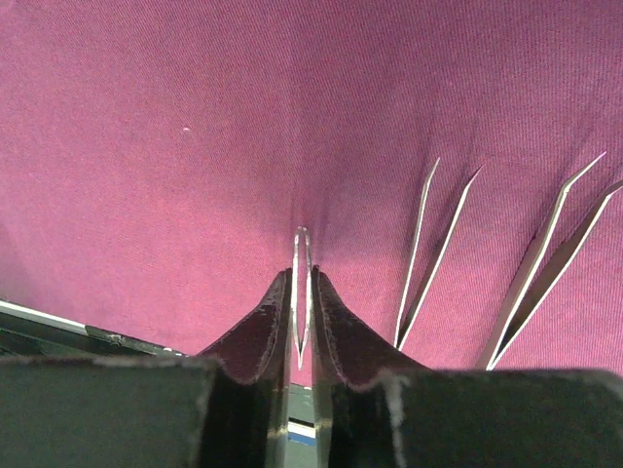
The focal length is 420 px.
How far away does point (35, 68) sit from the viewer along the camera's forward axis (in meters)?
0.13

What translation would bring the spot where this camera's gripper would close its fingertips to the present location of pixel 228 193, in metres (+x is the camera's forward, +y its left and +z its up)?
(-0.003, 0.026, 0.031)

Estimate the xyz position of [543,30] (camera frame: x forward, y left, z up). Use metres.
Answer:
(0.094, -0.052, 0.046)

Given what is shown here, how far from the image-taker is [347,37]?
10.5 cm

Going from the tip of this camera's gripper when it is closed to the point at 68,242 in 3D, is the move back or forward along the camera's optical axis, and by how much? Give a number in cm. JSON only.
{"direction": "forward", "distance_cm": 3.8}

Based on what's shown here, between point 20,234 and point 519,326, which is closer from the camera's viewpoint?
point 519,326

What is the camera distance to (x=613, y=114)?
0.335ft

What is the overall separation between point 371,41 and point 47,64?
0.10 m

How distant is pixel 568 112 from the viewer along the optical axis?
10.4cm

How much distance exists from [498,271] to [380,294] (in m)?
0.04

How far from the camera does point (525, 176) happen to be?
0.12m

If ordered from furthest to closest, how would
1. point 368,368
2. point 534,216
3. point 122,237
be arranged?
point 122,237
point 534,216
point 368,368

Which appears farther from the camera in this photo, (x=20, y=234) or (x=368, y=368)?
(x=20, y=234)

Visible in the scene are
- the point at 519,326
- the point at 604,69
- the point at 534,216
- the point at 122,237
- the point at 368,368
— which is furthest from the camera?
the point at 122,237

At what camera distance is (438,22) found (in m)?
0.10

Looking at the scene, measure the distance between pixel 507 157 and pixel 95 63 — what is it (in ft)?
0.41

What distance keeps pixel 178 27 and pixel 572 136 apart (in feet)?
0.35

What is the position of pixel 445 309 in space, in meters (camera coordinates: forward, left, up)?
(0.158, -0.050, -0.028)

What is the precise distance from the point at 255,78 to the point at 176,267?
96 millimetres

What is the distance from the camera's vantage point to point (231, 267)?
6.77 inches

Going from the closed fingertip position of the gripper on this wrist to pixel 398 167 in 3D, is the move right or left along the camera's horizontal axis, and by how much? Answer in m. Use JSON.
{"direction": "right", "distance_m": 0.029}

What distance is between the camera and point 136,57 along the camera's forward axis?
12.2cm

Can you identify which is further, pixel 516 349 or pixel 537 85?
pixel 516 349

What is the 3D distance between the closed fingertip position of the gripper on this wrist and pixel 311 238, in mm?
16

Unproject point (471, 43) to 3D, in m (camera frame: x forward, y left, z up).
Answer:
(0.100, -0.038, 0.045)

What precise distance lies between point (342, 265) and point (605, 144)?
88 millimetres

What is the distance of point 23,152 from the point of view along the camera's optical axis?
158 millimetres
